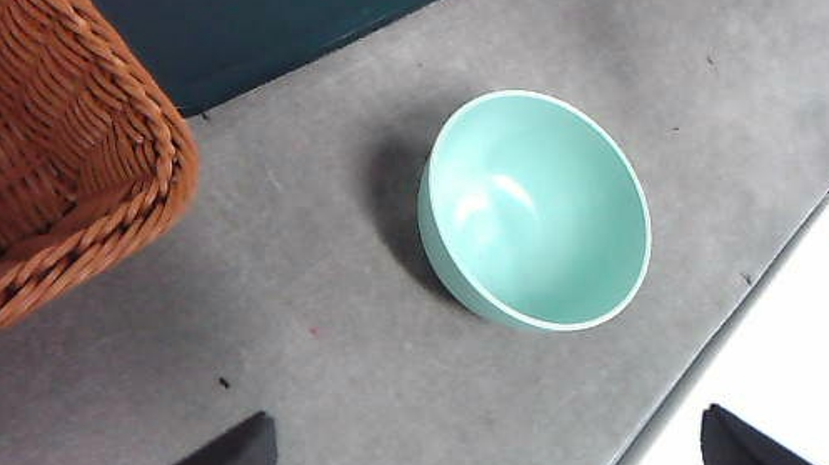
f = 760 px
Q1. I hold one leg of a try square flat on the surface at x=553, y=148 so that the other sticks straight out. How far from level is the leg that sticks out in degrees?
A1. 25

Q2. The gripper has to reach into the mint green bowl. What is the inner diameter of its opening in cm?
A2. 11.5

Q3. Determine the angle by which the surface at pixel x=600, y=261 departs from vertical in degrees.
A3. 25

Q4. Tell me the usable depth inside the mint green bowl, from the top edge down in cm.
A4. 5.5

